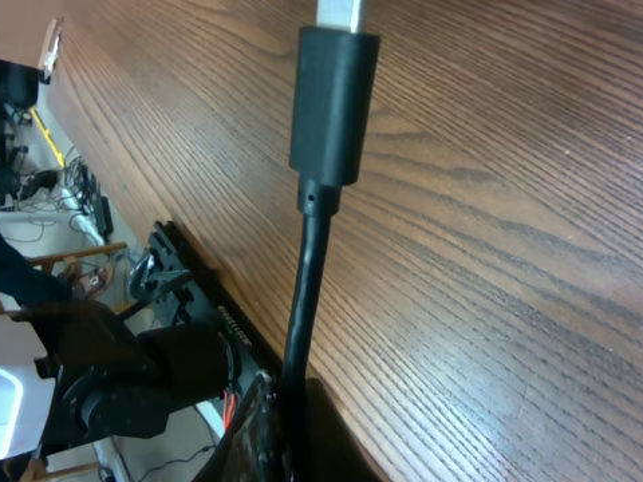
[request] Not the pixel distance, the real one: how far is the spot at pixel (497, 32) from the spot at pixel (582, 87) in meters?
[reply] Roughly 0.055 meters in a straight line.
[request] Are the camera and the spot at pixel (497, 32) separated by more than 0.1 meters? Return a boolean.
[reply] true
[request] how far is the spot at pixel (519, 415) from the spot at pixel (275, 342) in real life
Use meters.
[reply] Straight line: 0.185 meters.
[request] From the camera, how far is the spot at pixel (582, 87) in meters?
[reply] Roughly 0.217 meters from the viewpoint.
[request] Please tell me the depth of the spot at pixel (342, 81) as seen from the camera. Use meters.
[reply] It's 0.075 meters away.
